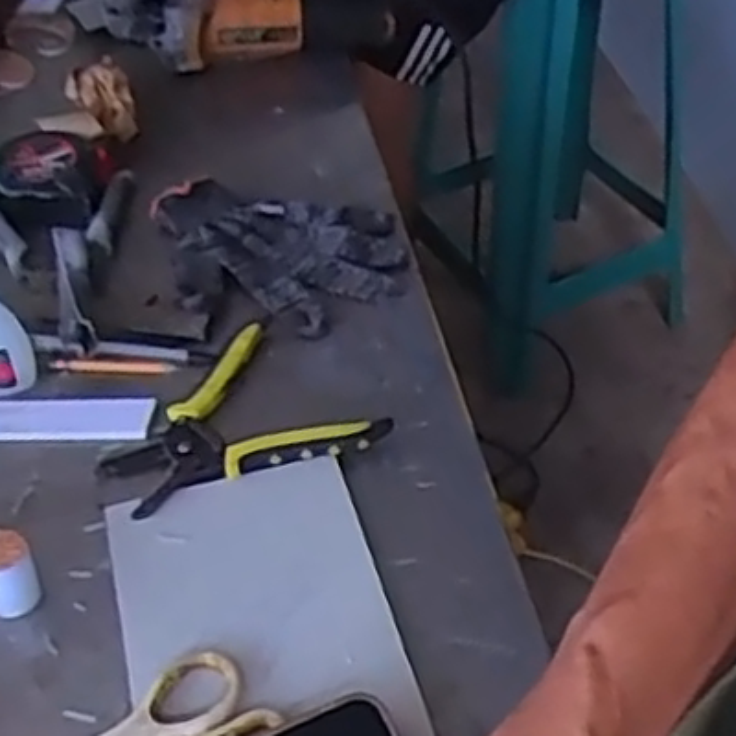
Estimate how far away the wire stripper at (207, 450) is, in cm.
68.4
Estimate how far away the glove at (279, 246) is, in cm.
81.1
